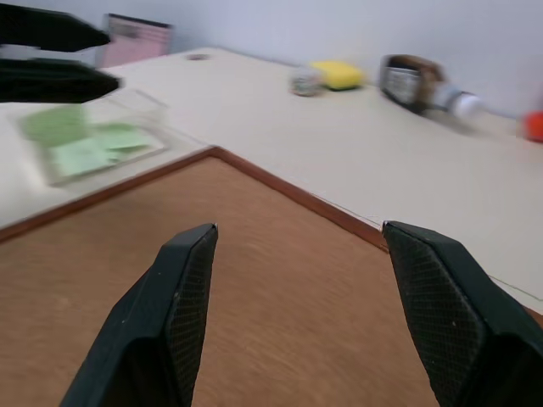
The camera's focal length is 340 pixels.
Q1. Estimate how far from the lens the spot at <307, 315> is. Report lengths in centimetres. No need to be exact.
A1. Roughly 21 cm

Q2. Given the spot at <467, 104> and the spot at <240, 59>, return the one closer to the camera.
A2. The spot at <467, 104>

Q3. what is distance between the green note at <84, 155> and the spot at <273, 359>
Report lengths in centimetres. No need to be exact.
A3. Roughly 33 cm

Q4. depth of the spot at <128, 248>
Report lengths in centimetres. No need to be exact.
A4. Roughly 25 cm

